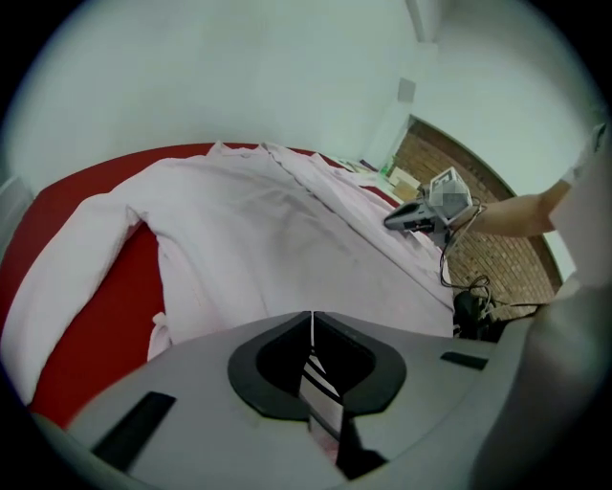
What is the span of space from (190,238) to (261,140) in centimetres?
58.2

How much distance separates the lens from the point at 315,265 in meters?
0.165

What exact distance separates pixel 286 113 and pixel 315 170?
14.17 inches

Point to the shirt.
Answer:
(287, 239)

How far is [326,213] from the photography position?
25.4 centimetres

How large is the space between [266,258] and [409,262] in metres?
0.266

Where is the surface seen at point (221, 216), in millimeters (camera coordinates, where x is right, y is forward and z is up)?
(-105, 157, 31)

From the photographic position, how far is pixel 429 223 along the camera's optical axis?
0.258 meters

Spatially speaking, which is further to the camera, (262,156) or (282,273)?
(262,156)

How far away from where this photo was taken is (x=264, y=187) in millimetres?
236

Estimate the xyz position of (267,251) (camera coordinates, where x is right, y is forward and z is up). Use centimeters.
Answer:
(-4.4, 15.0, -1.0)

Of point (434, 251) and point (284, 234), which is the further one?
point (434, 251)

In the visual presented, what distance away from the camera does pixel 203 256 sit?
0.369ft

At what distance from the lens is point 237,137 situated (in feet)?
1.427

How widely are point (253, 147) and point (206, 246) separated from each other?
1.633ft

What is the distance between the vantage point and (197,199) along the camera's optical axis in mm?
155

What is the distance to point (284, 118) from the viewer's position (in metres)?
0.500

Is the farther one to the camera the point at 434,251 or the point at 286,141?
the point at 286,141
